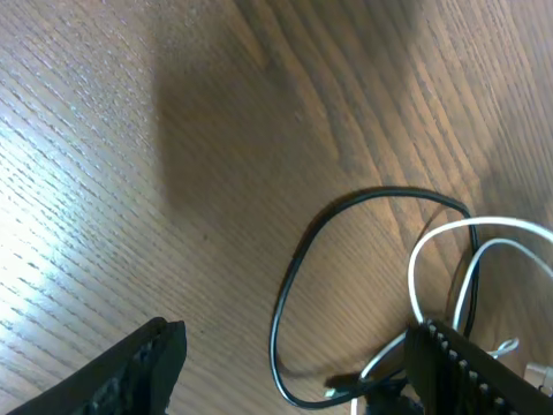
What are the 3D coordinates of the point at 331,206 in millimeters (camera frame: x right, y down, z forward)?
(30, 0, 204)

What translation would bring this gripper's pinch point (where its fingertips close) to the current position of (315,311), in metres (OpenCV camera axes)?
(0.018, 0.028, 0.125)

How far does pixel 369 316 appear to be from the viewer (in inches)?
9.34

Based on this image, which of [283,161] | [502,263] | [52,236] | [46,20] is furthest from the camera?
[502,263]

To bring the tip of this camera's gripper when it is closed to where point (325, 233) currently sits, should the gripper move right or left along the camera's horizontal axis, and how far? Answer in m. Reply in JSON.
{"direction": "right", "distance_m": 0.023}

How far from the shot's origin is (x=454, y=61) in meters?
0.208

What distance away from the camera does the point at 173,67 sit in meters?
0.157

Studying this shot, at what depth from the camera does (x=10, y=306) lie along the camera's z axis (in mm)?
160

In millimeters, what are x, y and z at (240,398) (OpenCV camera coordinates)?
(-21, 110, 217)

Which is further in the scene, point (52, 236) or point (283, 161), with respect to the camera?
point (283, 161)

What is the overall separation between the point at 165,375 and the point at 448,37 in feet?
0.698

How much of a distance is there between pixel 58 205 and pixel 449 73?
0.687ft

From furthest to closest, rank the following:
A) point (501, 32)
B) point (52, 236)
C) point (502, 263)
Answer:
point (502, 263)
point (501, 32)
point (52, 236)

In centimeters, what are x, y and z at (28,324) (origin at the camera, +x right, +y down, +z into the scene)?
(-10.6, 5.0, 16.4)

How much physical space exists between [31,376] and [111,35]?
5.92 inches

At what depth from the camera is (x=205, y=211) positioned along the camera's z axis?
0.179 m

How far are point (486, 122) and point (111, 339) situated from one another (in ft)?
0.807

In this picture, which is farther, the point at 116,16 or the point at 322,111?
the point at 322,111

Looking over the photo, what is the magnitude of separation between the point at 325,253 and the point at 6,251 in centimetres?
14.7

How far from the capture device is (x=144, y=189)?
16.6 centimetres

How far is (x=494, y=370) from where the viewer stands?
0.066 meters

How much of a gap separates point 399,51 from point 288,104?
0.069 m

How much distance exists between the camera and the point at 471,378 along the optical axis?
6.7 centimetres

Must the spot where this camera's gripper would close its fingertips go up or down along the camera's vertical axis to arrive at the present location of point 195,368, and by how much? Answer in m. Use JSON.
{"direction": "down", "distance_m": 0.051}

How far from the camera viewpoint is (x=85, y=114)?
0.150 meters

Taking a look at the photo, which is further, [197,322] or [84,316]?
[197,322]

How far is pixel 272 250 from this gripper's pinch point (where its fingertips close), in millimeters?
104
